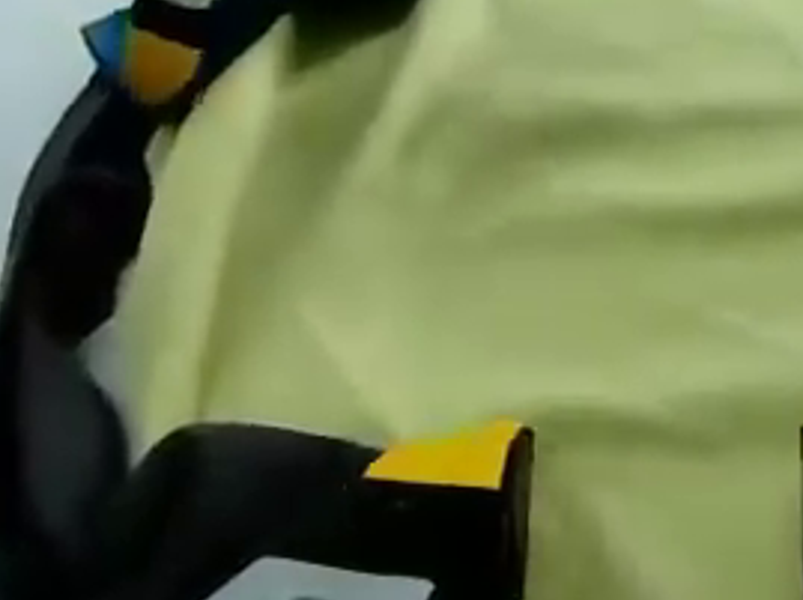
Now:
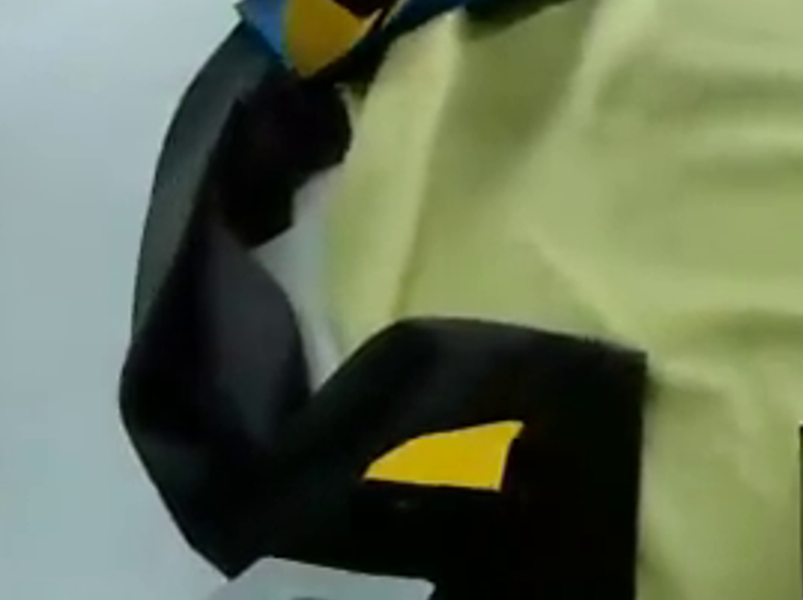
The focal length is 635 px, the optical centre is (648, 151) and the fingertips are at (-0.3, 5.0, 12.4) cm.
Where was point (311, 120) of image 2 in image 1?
[122, 197]
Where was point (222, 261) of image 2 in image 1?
[32, 359]
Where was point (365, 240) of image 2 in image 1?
[161, 326]
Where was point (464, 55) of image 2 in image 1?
[270, 107]
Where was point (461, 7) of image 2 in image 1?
[267, 47]
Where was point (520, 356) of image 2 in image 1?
[301, 468]
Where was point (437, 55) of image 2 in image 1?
[240, 109]
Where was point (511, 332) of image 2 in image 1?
[298, 440]
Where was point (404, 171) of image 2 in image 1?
[201, 246]
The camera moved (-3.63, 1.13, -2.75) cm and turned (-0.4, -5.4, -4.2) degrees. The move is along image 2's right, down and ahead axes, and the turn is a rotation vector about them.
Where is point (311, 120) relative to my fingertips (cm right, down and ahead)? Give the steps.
Match in image 1: (122, 197)
Lens distortion: too large to triangulate
Depth by eye ≈ 18.5 cm
Right of the camera ≈ -10.9 cm
Down from the camera ≈ -1.0 cm
Offset = (right, down, depth) - fingertips = (-10.9, -1.0, 18.5) - (-0.3, 5.0, 12.4) = (-10.6, -6.0, 6.1) cm
Is that point where the fingertips would close? no
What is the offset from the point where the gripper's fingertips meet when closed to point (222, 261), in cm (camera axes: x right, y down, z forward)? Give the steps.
Match in image 1: (32, 359)
Lens distortion: too large to triangulate
Depth by eye ≈ 13.4 cm
Right of the camera ≈ -10.9 cm
Down from the camera ≈ 2.8 cm
Offset = (right, down, depth) - fingertips = (-10.9, 2.8, 13.4) - (-0.3, 5.0, 12.4) = (-10.6, -2.2, 1.0) cm
Is that point where the fingertips would close? no
